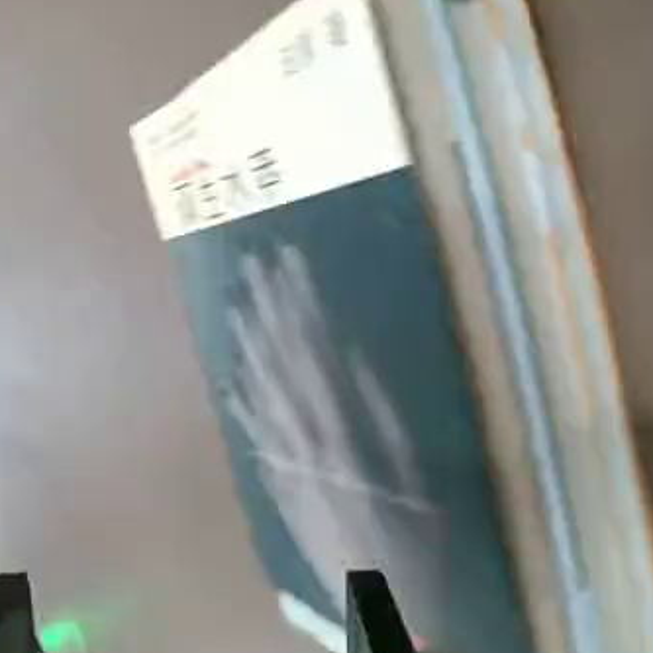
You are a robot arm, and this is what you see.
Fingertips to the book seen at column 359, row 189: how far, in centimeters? I'd put it at 11.0 cm.
